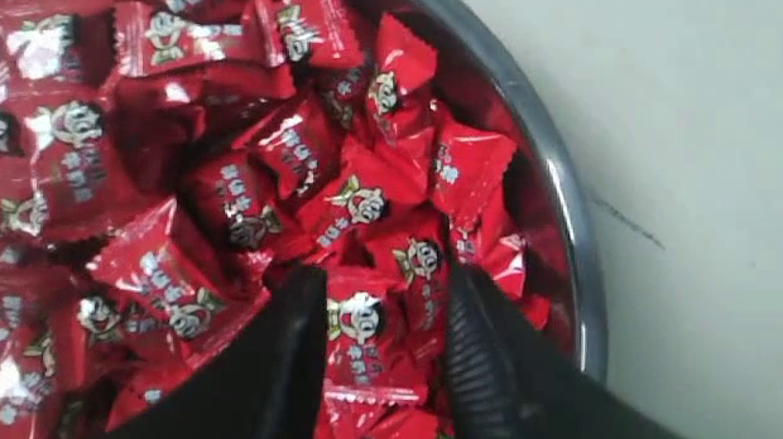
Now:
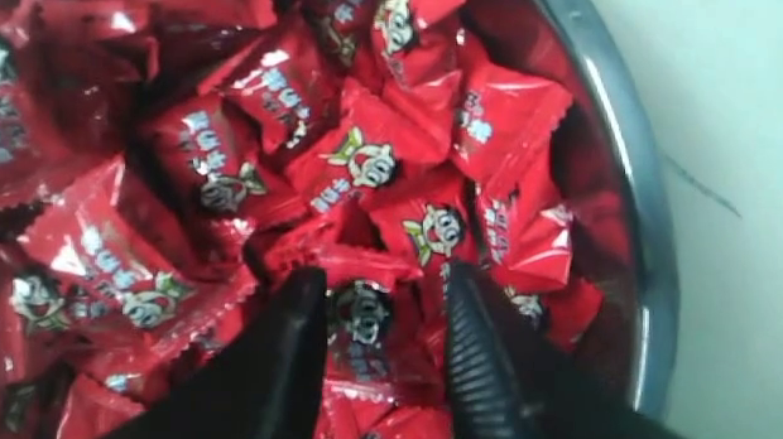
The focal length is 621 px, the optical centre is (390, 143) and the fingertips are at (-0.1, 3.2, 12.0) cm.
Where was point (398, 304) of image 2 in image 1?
[389, 314]
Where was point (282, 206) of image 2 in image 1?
[293, 242]
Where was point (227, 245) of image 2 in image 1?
[250, 272]
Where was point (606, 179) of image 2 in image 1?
[547, 211]
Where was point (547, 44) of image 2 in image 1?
[497, 108]
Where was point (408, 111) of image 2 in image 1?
[394, 161]
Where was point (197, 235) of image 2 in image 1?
[226, 264]
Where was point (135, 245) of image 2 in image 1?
[183, 265]
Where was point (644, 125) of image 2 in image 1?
[570, 165]
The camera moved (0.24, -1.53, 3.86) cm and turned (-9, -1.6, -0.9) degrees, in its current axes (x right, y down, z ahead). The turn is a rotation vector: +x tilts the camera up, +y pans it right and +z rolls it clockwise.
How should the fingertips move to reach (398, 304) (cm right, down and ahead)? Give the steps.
Match in image 1: (389, 314)
Lens distortion: small
Corrected for the turn = (389, 314) rotated by (9, 1.6, 0.9) degrees = (404, 213)
Disparity in y = 213 - 304 = -91 px
Pixels from centre = 213 - 143 = 70 px
Depth = (focal length * move down - pixels from centre * move ahead) / disparity = (621 * (-1.53) - 70 * 3.86) / (-91) = (-950.13 - 270.2) / (-91) = -1220.33 / (-91) = 13.4 cm
Right of the camera = (x - centre x) * depth / focal length = (398 - 390) * 13.4 / 621 = 0.2 cm
Down from the camera = (y - centre y) * depth / focal length = (304 - 143) * 13.4 / 621 = 3.5 cm
Offset = (right, down, depth) - fingertips = (0.2, 3.5, 13.4) - (-0.1, 3.2, 12.0) = (0.3, 0.3, 1.4) cm
Is that point where the fingertips would close? maybe
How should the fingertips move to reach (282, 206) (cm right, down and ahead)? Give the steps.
Match in image 1: (293, 242)
Lens distortion: small
Corrected for the turn = (293, 242) rotated by (9, 1.6, 0.9) degrees = (311, 142)
Disparity in y = 142 - 206 = -64 px
Pixels from centre = 142 - 143 = -1 px
Depth = (focal length * move down - pixels from centre * move ahead) / disparity = (621 * (-1.53) - (-1) * 3.86) / (-64) = (-950.13 - (-3.86)) / (-64) = -946.27 / (-64) = 14.8 cm
Right of the camera = (x - centre x) * depth / focal length = (282 - 390) * 14.8 / 621 = -2.6 cm
Down from the camera = (y - centre y) * depth / focal length = (206 - 143) * 14.8 / 621 = 1.5 cm
Offset = (right, down, depth) - fingertips = (-2.6, 1.5, 14.8) - (-0.1, 3.2, 12.0) = (-2.5, -1.7, 2.8) cm
Is that point where the fingertips would close? no
